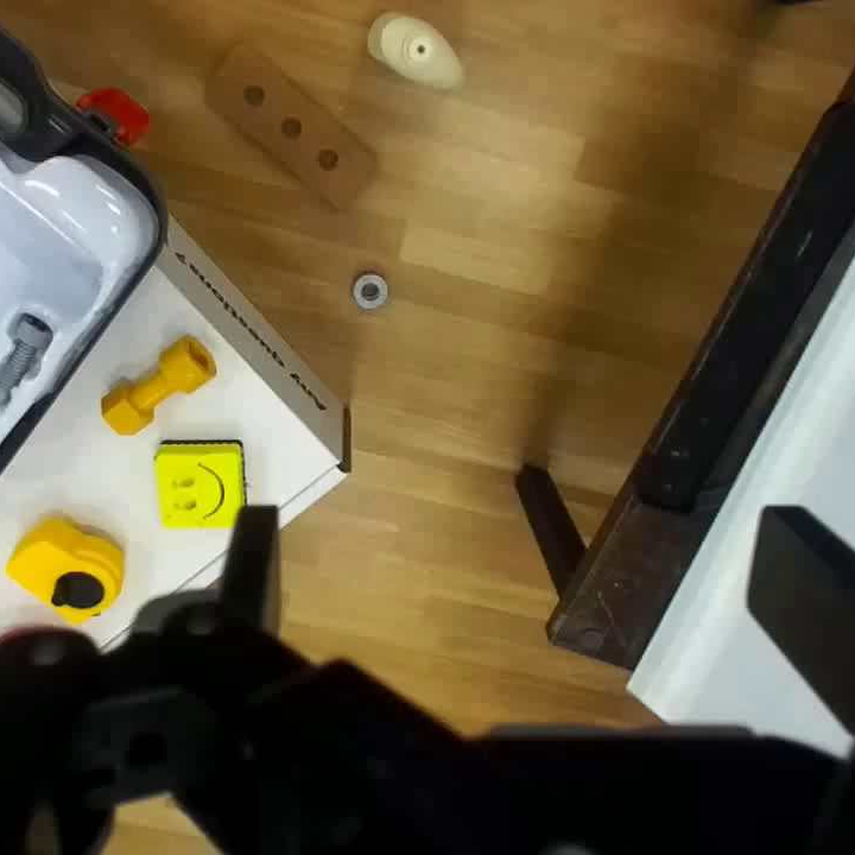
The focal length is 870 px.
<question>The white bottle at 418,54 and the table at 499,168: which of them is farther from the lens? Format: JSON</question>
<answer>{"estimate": "table"}</answer>
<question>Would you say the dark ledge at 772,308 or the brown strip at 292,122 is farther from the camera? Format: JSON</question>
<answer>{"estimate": "brown strip"}</answer>
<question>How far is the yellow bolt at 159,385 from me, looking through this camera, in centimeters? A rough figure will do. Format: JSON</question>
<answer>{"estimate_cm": 50}</answer>
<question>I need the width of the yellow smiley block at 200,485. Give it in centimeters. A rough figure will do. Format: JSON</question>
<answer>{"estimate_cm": 5}</answer>
